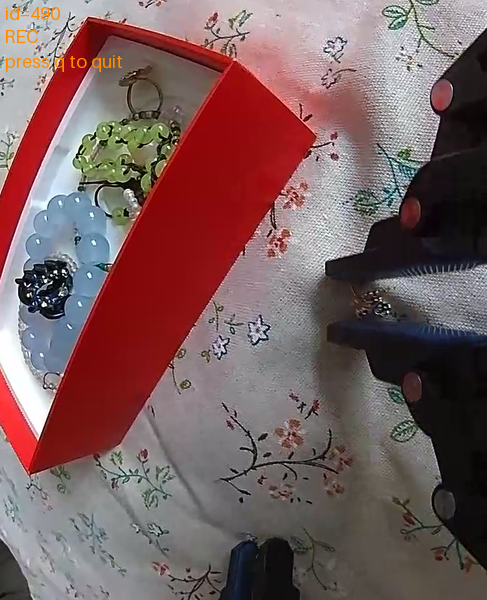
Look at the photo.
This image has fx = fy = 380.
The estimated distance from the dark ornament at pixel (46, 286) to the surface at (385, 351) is 124 mm.
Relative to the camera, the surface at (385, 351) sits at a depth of 89 mm.
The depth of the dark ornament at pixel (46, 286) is 137 mm.
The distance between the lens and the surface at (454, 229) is 70 mm.
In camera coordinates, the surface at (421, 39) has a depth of 96 mm.
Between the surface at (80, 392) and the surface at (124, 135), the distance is 92 mm.
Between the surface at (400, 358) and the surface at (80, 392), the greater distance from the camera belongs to the surface at (80, 392).
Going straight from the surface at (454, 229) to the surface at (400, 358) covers 32 mm.
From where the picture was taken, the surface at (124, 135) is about 116 mm away.
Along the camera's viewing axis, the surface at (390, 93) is 106 mm out.
